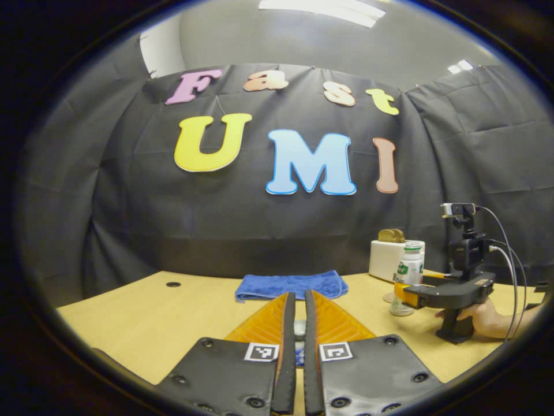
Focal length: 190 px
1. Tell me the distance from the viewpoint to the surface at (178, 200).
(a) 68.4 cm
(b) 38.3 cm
a
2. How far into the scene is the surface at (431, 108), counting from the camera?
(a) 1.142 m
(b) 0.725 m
b
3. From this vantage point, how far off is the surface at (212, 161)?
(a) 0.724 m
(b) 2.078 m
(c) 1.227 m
a
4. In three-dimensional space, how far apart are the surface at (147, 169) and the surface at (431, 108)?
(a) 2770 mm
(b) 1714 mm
b
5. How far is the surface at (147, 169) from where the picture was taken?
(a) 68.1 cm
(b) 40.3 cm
a
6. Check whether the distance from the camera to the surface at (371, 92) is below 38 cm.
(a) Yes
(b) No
b
